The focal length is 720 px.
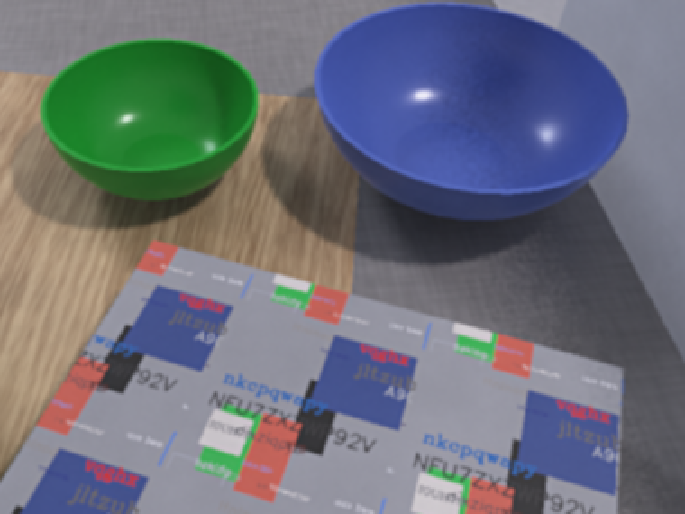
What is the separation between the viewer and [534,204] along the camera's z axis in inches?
16.33

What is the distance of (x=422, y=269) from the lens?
17.49 inches

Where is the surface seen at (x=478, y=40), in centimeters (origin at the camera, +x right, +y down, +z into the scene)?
(10.1, -16.0, 53.5)

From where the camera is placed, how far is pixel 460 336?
1.161ft

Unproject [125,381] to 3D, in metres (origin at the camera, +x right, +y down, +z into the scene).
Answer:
(-0.099, 0.057, 0.324)

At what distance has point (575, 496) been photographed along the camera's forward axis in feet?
0.997

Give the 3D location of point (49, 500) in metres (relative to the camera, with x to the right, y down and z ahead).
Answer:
(-0.119, 0.099, 0.286)

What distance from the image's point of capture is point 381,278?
1.435 ft

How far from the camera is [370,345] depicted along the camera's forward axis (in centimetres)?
34.7

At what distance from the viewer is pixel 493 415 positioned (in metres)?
0.326

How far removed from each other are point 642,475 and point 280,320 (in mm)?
199

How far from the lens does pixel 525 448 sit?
1.039ft

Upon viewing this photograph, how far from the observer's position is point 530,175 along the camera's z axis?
49.6 cm
